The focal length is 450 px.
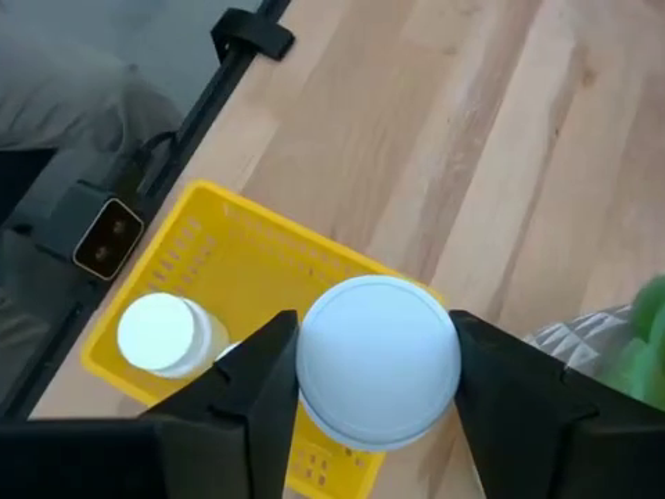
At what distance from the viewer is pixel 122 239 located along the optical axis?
0.274 m

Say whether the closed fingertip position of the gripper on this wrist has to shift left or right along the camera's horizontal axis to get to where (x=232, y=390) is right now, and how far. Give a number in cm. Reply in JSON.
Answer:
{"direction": "left", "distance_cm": 2.4}

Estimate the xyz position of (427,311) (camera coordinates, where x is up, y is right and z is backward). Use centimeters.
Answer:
(-1.5, 2.3, -10.8)

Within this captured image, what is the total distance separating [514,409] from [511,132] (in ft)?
0.996

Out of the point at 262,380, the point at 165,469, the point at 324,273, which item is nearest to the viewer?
the point at 165,469

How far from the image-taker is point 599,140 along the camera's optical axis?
0.334 metres

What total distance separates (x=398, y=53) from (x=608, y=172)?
0.181 metres

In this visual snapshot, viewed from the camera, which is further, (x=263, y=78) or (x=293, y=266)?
(x=263, y=78)

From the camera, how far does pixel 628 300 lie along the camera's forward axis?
301 mm

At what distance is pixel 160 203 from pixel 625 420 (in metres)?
0.301

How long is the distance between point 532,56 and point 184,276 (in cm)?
31.2

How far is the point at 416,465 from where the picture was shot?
0.879 feet

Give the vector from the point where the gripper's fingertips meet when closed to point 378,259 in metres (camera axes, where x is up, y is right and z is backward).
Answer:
(0.012, 0.022, -0.196)

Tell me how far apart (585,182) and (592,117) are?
0.056 metres

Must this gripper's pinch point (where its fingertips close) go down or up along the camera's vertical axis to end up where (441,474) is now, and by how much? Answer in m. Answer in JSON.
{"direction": "down", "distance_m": 0.115}

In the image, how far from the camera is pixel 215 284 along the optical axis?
11.60 inches

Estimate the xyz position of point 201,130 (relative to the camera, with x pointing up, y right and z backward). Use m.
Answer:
(0.087, -0.096, -0.328)

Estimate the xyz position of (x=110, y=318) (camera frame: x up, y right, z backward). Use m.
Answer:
(-0.036, -0.117, -0.233)

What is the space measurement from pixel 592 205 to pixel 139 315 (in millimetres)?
303

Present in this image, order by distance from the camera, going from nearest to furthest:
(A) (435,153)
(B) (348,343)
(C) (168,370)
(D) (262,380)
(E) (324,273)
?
(D) (262,380), (B) (348,343), (C) (168,370), (E) (324,273), (A) (435,153)

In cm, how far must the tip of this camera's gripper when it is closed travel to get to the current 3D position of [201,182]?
17.3

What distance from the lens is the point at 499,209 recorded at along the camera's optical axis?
1.038 ft

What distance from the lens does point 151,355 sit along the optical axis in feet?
0.698

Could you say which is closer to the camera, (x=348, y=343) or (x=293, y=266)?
(x=348, y=343)

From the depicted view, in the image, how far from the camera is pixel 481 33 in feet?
1.184

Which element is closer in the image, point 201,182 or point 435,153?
point 201,182

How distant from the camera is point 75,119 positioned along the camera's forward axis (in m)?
0.581
